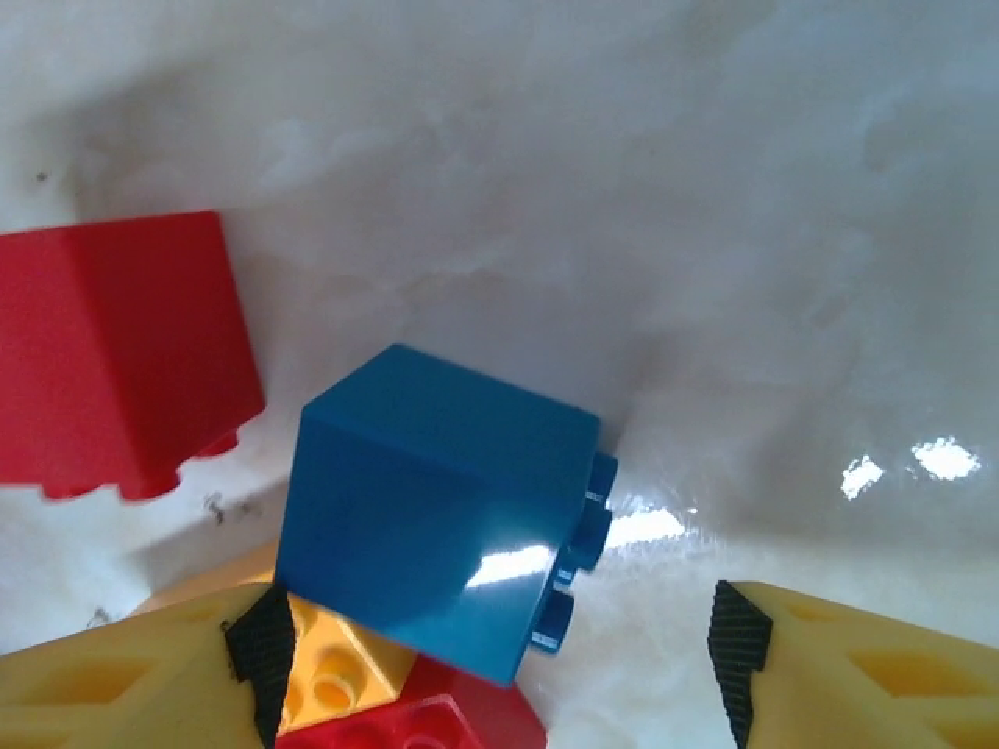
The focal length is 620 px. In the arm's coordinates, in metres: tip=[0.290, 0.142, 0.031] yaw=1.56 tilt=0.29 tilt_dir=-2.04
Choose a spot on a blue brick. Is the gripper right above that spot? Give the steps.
Blue brick: at (437, 498)
Where the gripper would land: (503, 613)
Error right in the picture ≈ -0.007 m
Error up in the picture ≈ 0.023 m
Picture right, in the arm's axes = (cos(yaw), sin(yaw)) = (cos(1.56), sin(1.56)) = (0.011, 1.000)
Picture up, in the arm's axes = (-sin(yaw), cos(yaw)) = (-1.000, 0.011)
Move = error right × picture right + error up × picture up = -0.007 × (0.011, 1.000) + 0.023 × (-1.000, 0.011) = (-0.023, -0.007) m
Target = tip + move = (0.290, 0.142) + (-0.023, -0.007) = (0.267, 0.135) m
Length of the move = √((-0.023)² + (-0.007)²) = 0.024 m
Lined up (within 0.02 m)? 0.024 ≥ 0.02, so no
